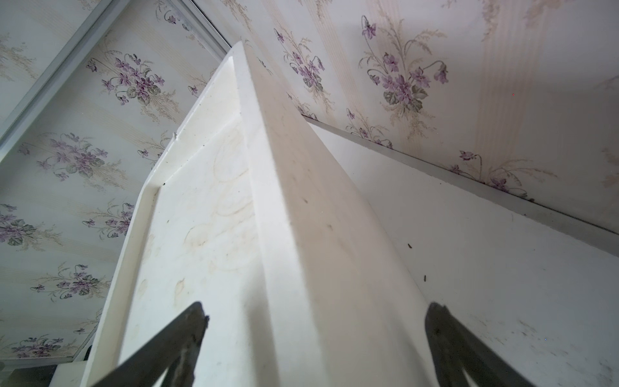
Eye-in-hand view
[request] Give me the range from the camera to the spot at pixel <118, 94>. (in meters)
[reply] 0.541
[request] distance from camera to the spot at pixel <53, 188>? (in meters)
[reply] 0.540
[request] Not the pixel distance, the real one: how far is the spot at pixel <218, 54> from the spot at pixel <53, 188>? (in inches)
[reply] 20.6
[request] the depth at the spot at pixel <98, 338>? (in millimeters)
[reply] 166
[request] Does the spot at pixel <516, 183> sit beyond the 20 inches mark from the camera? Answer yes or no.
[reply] no
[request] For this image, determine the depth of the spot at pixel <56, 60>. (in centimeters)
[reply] 44.2
